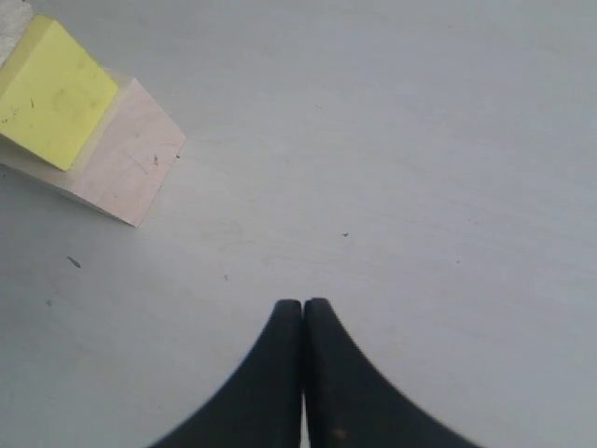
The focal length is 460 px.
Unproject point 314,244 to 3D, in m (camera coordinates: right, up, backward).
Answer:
(0.012, -0.026, -0.310)

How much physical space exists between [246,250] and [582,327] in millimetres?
209

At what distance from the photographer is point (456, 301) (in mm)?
283

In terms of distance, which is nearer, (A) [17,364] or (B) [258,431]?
(B) [258,431]

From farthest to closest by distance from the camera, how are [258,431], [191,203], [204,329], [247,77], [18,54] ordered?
[247,77] → [191,203] → [204,329] → [18,54] → [258,431]

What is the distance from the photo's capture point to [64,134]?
0.26 metres

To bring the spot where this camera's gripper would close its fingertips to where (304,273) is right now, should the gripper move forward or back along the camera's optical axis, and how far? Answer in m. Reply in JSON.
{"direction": "forward", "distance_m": 0.185}

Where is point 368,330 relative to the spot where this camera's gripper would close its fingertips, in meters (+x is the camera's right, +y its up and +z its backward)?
(0.043, -0.044, -0.166)

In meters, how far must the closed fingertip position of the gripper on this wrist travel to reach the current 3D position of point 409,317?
0.18

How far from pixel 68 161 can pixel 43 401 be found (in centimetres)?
16.7

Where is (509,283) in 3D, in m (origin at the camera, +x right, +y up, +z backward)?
(0.129, -0.047, -0.281)

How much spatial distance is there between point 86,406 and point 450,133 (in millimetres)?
303

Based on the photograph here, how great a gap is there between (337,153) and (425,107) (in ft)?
0.23

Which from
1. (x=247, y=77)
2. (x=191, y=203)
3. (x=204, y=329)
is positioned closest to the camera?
(x=204, y=329)

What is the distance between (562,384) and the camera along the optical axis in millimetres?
260

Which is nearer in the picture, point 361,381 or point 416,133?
point 361,381

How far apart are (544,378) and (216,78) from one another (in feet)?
0.99

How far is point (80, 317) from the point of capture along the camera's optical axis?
1.060 feet

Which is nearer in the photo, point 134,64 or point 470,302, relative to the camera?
point 470,302

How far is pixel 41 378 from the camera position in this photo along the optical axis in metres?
0.31

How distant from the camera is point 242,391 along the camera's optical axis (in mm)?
75

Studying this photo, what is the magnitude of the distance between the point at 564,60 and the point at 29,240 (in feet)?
1.34

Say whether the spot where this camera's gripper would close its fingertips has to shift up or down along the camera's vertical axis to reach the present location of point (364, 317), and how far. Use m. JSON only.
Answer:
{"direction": "down", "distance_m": 0.037}

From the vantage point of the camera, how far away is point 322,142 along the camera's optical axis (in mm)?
333

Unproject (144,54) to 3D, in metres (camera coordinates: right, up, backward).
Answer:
(-0.127, 0.126, -0.386)

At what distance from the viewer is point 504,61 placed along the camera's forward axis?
329 mm

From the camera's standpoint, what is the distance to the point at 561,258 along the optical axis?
28.1 cm
